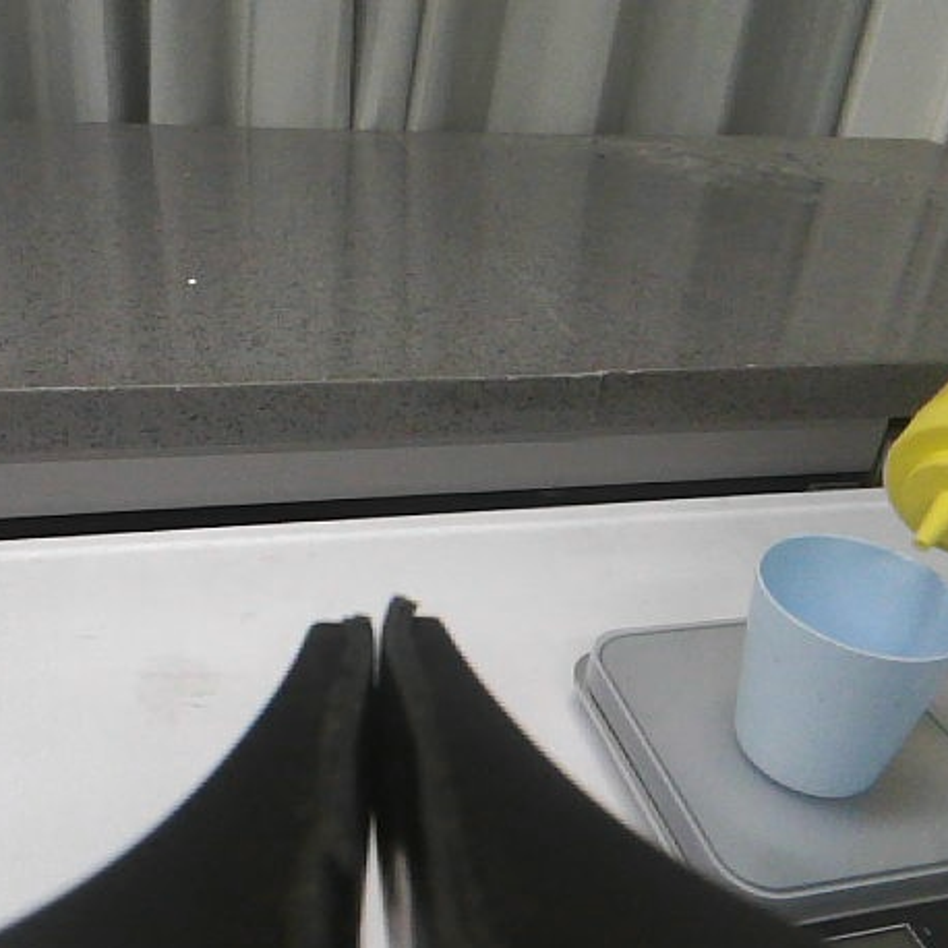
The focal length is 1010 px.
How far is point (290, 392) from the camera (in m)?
0.561
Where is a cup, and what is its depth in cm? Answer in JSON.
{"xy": [812, 688], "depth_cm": 36.6}
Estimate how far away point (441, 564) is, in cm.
58.3
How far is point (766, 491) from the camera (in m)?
0.686
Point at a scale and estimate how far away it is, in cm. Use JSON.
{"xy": [913, 870], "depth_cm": 37.4}
